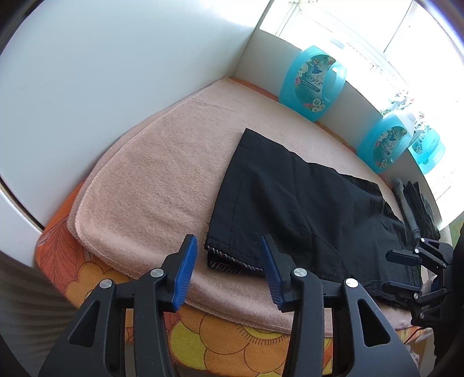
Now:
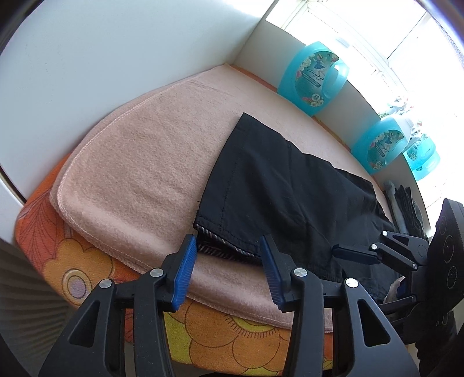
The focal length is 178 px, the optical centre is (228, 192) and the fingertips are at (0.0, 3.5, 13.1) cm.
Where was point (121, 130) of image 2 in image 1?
[129, 157]
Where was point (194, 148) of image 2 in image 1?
[200, 170]
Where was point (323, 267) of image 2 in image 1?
[332, 275]
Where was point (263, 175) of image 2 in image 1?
[268, 191]
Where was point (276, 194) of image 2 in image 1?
[281, 208]
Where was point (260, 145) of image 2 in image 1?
[263, 160]
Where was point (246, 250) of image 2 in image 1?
[255, 265]
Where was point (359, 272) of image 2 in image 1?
[368, 275]
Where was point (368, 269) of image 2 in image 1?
[378, 272]
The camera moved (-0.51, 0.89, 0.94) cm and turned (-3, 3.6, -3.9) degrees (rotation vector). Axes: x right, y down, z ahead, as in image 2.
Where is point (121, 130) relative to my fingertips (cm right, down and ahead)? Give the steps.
In image 1: (129, 157)
Lens distortion: too large to triangulate
Depth by eye ≈ 14.1 cm
Right of the camera ≈ -10.3 cm
Down from the camera ≈ -5.9 cm
From the fingertips = (right, down, depth) - fingertips = (-10.3, -5.9, 14.1) - (0.0, 3.5, 13.1) = (-10.3, -9.4, 1.0) cm
Would closing now pinch that exact spot? no
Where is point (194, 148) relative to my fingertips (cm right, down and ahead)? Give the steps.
In image 1: (200, 170)
Lens distortion: too large to triangulate
Depth by eye ≈ 17.1 cm
Right of the camera ≈ -3.4 cm
Down from the camera ≈ -4.4 cm
From the fingertips = (right, down, depth) - fingertips = (-3.4, -4.4, 17.1) - (0.0, 3.5, 13.1) = (-3.4, -7.9, 4.0) cm
Would closing now pinch that exact spot? no
